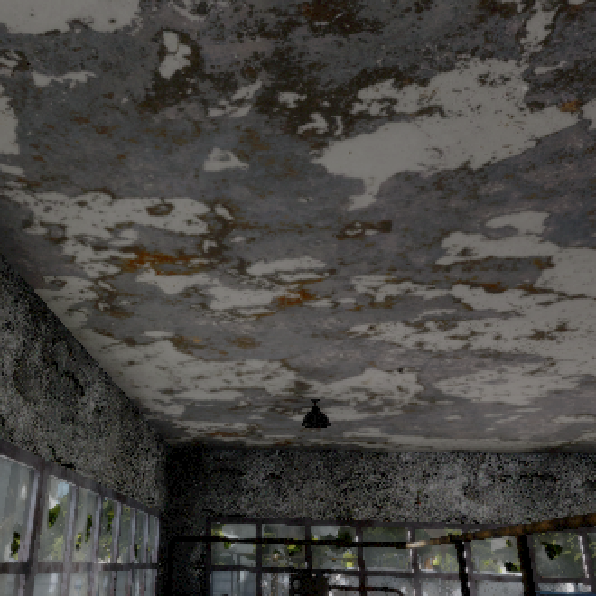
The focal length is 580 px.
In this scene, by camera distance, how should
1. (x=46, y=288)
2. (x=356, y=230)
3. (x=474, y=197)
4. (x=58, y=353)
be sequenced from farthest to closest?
(x=58, y=353) > (x=46, y=288) > (x=356, y=230) > (x=474, y=197)

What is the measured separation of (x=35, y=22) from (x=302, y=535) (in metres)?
48.5

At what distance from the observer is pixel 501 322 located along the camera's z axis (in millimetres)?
7804

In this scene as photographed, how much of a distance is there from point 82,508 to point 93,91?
48071 mm

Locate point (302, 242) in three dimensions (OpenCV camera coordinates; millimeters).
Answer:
(3, -519, 5777)

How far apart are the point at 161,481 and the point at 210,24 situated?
12506mm

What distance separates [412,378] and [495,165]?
5589mm

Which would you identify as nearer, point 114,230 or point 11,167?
point 11,167

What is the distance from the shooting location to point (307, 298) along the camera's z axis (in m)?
6.95

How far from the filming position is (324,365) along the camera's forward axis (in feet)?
30.3

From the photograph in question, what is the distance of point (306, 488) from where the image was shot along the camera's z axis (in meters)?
15.4

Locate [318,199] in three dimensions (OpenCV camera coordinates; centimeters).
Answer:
(14, -83, 513)

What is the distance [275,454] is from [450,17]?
1355cm

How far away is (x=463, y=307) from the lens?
7.35m

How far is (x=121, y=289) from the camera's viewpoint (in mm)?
6533

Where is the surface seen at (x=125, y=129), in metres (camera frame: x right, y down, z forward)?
(-1.28, -1.23, 4.17)

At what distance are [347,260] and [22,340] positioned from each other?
3672 millimetres

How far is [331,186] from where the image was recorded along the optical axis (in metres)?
4.98

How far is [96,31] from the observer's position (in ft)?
11.2

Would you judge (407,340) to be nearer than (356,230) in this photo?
No

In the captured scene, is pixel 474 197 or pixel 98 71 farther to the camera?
pixel 474 197

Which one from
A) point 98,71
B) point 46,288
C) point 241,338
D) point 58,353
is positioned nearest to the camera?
point 98,71

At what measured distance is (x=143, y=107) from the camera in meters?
3.99
